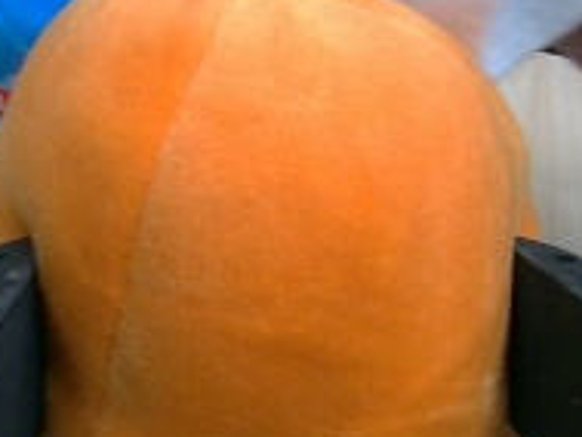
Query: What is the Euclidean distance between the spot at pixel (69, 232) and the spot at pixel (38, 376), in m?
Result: Approx. 0.019 meters
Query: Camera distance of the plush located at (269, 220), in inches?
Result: Approx. 2.8 inches
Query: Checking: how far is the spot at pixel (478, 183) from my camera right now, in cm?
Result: Approx. 8.3 centimeters
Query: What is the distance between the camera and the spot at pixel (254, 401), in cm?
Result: Approx. 7.2 centimeters
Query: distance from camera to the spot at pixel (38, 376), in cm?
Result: Approx. 7.9 centimeters
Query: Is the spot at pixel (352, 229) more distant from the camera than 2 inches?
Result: Yep
